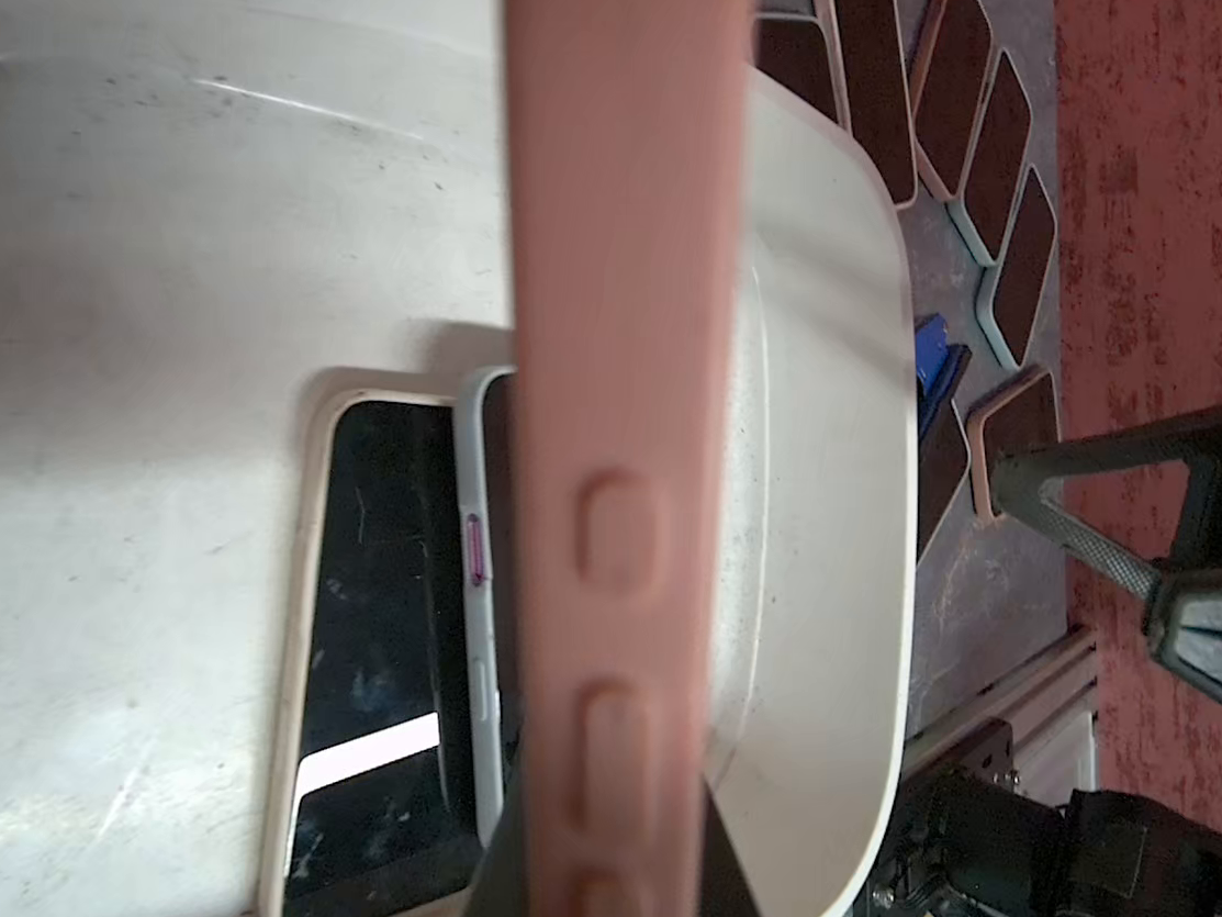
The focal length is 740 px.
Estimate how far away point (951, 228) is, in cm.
51.4
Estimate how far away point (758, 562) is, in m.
0.352
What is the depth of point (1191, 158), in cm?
63.2
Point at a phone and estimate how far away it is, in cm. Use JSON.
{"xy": [378, 846], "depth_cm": 22.3}
